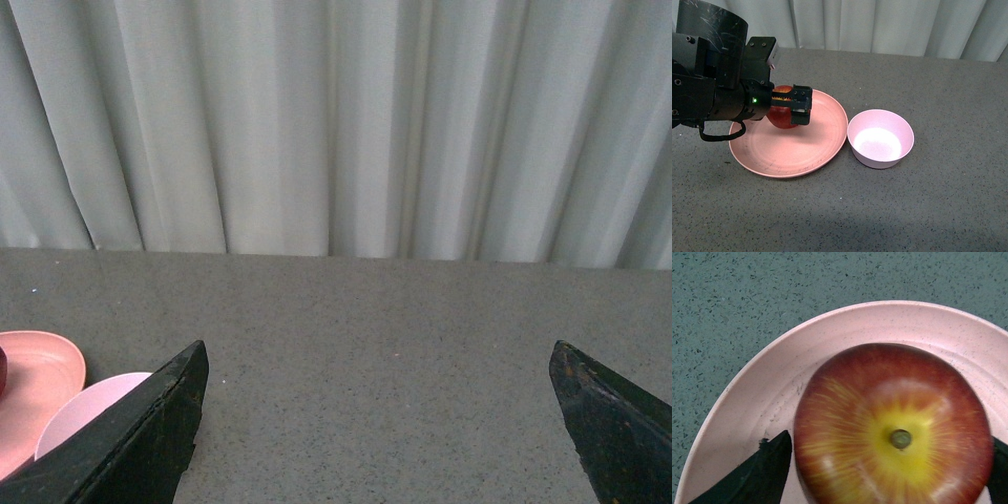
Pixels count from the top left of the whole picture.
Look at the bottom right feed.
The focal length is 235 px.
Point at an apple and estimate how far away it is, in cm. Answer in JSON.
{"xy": [895, 440], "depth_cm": 6.9}
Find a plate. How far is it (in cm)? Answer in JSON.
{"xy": [906, 322], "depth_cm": 14.1}
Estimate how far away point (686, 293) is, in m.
0.161
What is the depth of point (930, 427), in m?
0.072
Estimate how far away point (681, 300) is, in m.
0.159
